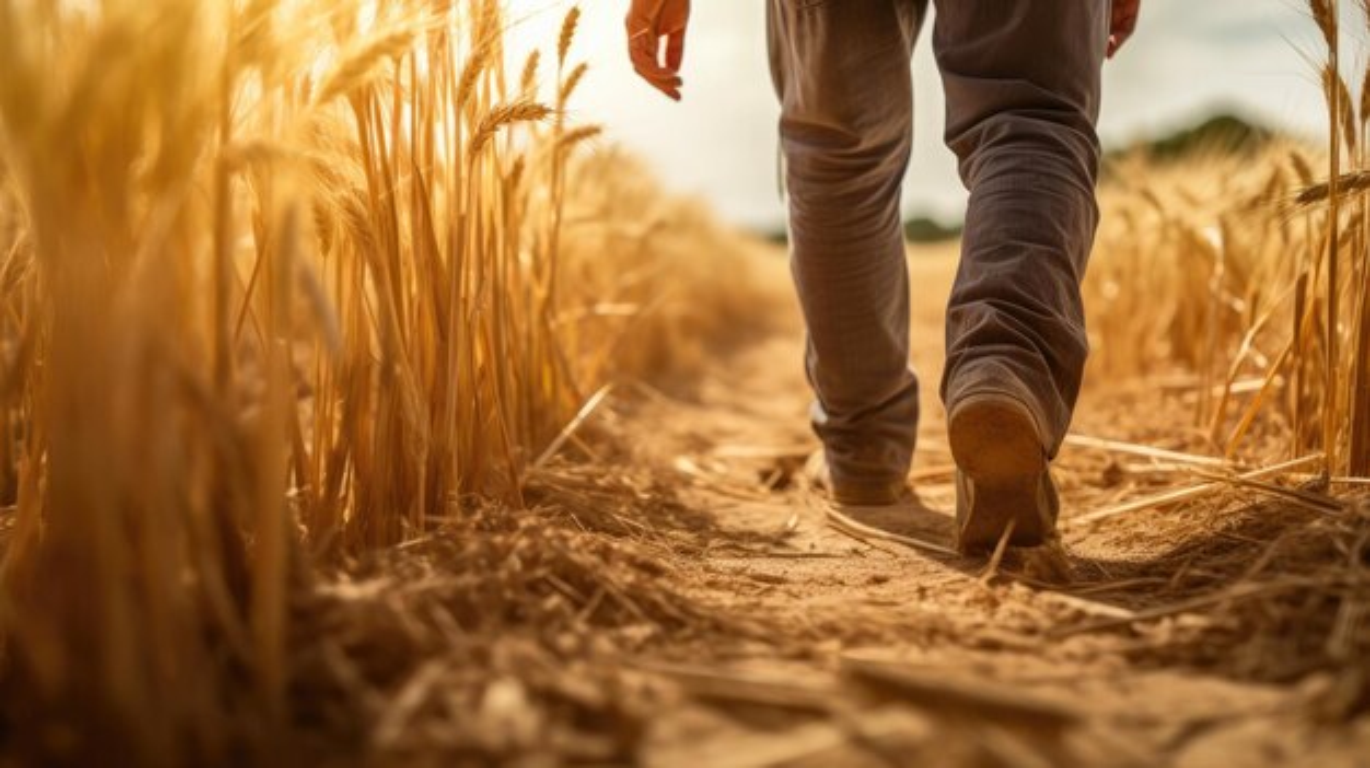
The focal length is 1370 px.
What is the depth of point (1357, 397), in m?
1.684
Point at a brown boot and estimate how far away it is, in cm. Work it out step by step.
Pixel: (1001, 473)
Opposite edges: (985, 394), (1016, 545)
Span in pixels = √((1016 - 985)² + (545 - 394)²) = 154 px
Actual span ≈ 17.0 cm
Depth = focal length × actual span / span in pixels = 1370 × 17.0 / 154 = 151.2 cm
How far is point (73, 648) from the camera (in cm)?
104.9
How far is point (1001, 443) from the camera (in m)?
1.479
